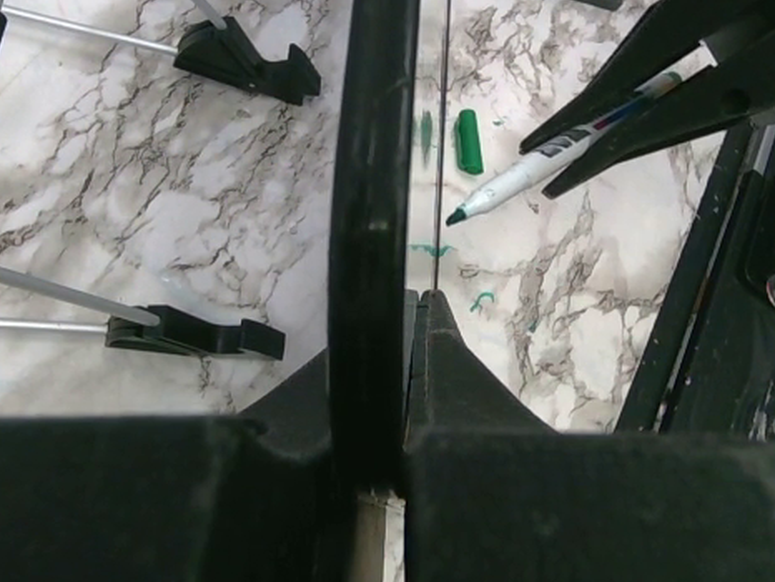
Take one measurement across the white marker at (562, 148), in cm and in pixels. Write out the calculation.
True size ≈ 8.8 cm
Opposite edges: (448, 225), (675, 74)
Size in the image = √((675 − 448)² + (225 − 74)²) = 273 px
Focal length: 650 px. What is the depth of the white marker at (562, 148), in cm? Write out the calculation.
Depth = focal length × true size / size in the image = 650 × 8.8 / 273 = 21.0 cm
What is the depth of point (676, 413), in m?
0.402
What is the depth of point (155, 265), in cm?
30.3
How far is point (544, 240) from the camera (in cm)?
40.6
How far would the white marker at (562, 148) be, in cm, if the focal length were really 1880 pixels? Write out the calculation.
Depth = focal length × true size / size in the image = 1880 × 8.8 / 273 = 60.6 cm
